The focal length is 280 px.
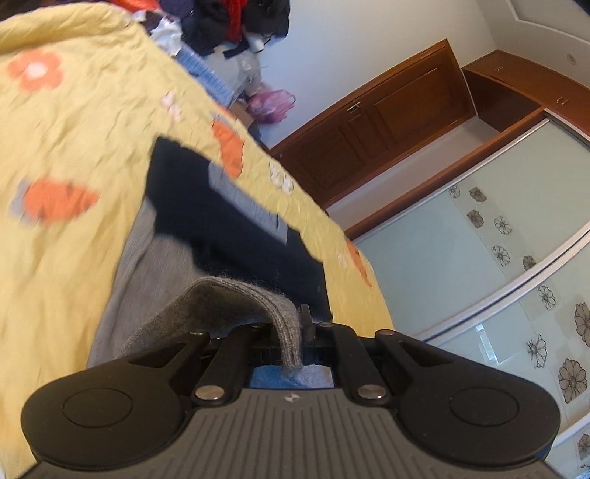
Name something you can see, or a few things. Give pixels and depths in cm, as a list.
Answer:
- grey knit garment (147,265): 24.2 cm
- yellow flowered bedsheet (74,129): 21.7 cm

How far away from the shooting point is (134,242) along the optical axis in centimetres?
23.5

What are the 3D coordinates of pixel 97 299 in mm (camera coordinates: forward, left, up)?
(182, 158, -44)

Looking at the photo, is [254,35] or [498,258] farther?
[254,35]

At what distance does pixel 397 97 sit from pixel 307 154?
100.7 cm

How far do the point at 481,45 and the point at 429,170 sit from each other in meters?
1.491

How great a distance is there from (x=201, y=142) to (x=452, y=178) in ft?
4.966

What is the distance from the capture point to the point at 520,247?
3.185 ft

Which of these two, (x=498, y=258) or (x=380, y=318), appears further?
(x=498, y=258)

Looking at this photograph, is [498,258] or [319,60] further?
[319,60]

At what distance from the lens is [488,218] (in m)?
1.158

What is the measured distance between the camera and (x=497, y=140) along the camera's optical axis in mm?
1231

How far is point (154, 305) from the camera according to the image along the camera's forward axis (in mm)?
229

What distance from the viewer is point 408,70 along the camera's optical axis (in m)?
1.884

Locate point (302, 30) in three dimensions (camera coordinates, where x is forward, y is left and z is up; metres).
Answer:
(1.666, -0.090, 1.675)

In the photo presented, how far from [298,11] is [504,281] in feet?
7.318

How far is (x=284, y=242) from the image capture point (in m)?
0.509

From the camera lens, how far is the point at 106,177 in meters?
0.241
